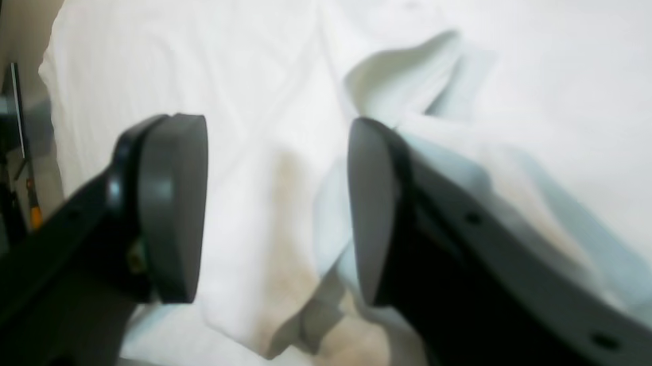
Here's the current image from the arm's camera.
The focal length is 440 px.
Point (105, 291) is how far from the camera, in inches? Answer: Roughly 3.0 in from the viewpoint.
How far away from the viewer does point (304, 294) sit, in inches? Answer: Point (304, 294) sits about 7.8 in away.
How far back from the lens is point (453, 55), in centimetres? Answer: 14.0 cm or so.
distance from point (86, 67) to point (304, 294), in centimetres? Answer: Around 38.2 cm.
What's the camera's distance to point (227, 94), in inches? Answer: 9.4 in, roughly.
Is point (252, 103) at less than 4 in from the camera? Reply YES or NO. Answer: NO
